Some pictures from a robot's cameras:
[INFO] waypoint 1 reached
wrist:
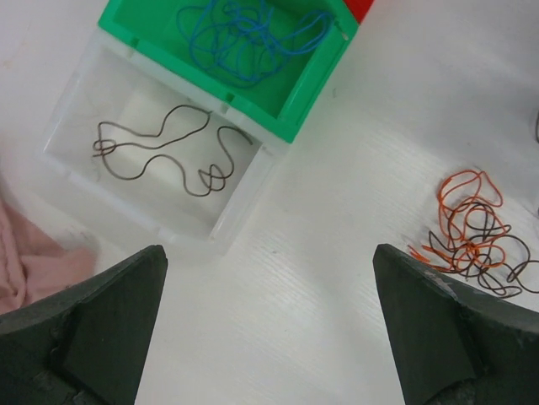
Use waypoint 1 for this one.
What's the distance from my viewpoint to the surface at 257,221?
14.5 inches

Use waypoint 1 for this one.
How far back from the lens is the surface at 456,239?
13.8 inches

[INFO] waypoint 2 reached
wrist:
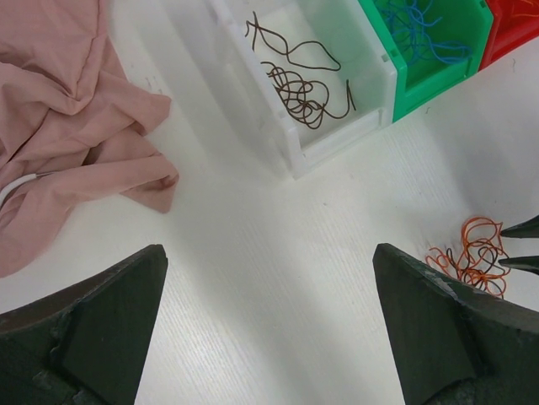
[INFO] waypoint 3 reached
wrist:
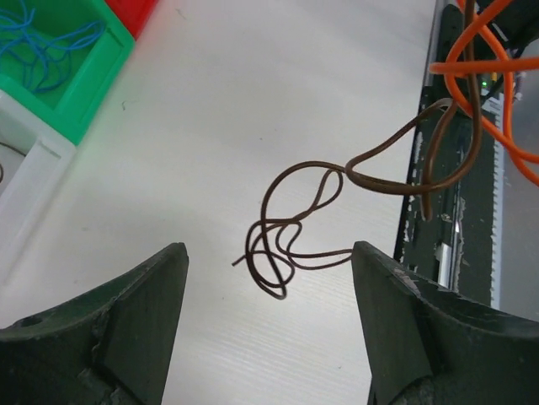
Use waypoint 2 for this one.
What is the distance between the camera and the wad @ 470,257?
16.4 inches

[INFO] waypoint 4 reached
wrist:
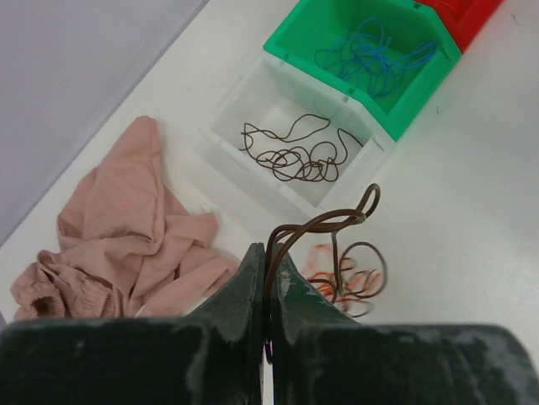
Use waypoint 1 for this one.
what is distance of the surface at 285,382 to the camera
14.8 inches

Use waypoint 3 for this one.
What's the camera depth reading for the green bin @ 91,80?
12.2 inches

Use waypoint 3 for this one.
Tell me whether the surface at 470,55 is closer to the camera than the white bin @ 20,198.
no

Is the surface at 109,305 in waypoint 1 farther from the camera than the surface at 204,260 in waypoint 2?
no

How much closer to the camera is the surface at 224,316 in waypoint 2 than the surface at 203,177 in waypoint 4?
5.0 inches

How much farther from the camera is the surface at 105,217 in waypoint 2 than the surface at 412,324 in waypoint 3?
10.5 inches

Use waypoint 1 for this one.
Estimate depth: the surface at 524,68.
13.2 inches

